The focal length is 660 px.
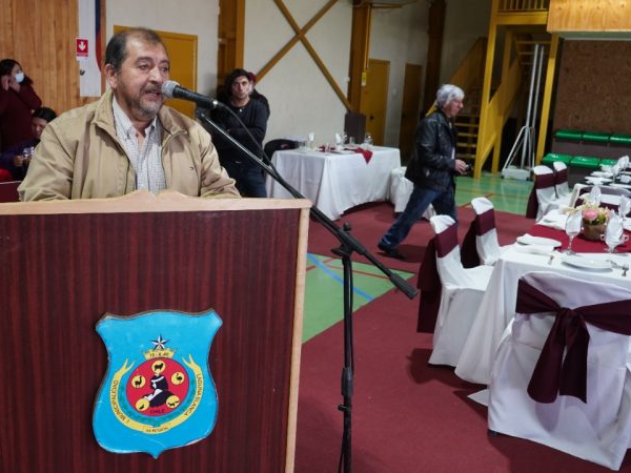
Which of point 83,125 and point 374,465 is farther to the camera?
point 374,465

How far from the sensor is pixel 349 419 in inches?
70.7

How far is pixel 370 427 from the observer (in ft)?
10.1

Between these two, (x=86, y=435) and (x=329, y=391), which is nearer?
(x=86, y=435)

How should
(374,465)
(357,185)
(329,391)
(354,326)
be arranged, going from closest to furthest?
(374,465)
(329,391)
(354,326)
(357,185)

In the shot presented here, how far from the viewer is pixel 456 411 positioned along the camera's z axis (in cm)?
332

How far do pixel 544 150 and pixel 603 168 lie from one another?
600 cm

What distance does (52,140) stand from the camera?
169cm

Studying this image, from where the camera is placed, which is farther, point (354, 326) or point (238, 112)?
point (238, 112)

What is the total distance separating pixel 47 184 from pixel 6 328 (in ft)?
1.63

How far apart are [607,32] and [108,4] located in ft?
25.4

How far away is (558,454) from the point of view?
2.99 m

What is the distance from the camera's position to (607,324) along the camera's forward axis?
9.18ft

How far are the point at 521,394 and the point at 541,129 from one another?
1042 cm

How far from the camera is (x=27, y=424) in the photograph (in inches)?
52.1

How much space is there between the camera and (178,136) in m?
1.88

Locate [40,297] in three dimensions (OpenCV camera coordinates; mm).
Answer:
(-538, 121, 1263)

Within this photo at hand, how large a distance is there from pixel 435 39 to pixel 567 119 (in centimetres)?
397

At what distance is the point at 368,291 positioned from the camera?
17.1 feet

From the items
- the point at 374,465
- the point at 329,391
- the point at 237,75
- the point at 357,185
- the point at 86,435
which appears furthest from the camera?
the point at 357,185

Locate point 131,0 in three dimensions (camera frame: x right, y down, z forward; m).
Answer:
(-2.26, -2.91, 8.00)

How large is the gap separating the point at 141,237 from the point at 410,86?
47.2 feet

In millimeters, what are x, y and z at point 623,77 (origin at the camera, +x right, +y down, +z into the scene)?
(5523, -2866, 12144)
